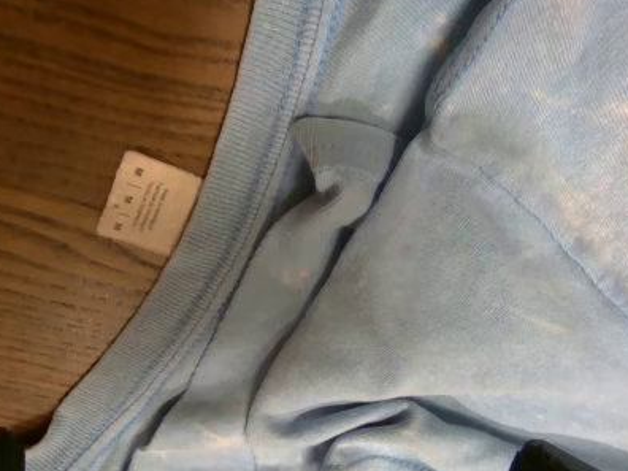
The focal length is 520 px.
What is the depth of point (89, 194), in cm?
14.6
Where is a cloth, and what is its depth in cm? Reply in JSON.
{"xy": [467, 281], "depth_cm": 14.4}
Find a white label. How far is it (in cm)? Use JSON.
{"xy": [153, 195], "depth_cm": 14.6}
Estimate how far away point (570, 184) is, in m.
0.14
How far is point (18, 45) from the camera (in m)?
0.13
